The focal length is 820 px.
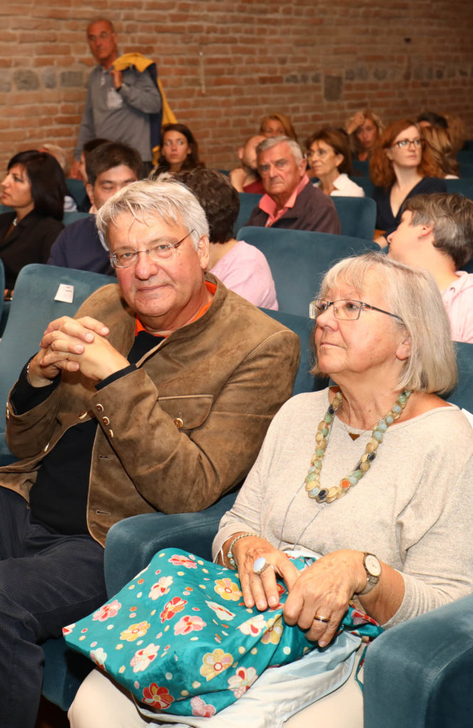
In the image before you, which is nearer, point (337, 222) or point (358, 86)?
point (337, 222)

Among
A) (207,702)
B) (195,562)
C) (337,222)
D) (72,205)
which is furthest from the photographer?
(72,205)

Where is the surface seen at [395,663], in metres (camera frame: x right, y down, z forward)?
(0.23, 0.43, 1.17)

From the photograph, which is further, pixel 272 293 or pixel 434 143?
pixel 434 143

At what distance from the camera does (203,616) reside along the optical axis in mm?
1324

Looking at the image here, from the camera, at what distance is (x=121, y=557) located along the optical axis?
1.59 metres

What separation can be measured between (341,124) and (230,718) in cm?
824

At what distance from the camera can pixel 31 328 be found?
8.65 ft

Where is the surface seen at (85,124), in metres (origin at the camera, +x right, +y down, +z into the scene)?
(-1.19, -1.90, 6.46)

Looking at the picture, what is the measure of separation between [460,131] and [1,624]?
5.89 m

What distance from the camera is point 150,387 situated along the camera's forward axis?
169 cm

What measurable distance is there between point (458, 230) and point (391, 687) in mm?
1517

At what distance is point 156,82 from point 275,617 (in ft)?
18.8

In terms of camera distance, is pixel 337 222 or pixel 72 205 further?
pixel 72 205

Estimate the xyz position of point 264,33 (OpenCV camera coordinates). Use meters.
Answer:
(0.26, -3.15, 7.76)

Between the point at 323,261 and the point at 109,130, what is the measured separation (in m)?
3.95

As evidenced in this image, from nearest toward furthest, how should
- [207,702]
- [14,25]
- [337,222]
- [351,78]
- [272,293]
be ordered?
[207,702] → [272,293] → [337,222] → [14,25] → [351,78]

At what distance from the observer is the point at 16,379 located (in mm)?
2572

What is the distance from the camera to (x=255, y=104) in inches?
309

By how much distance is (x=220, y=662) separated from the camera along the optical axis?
125 cm

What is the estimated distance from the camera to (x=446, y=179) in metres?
4.56

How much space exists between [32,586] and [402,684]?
811 mm

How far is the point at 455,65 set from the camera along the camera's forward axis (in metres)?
10.2
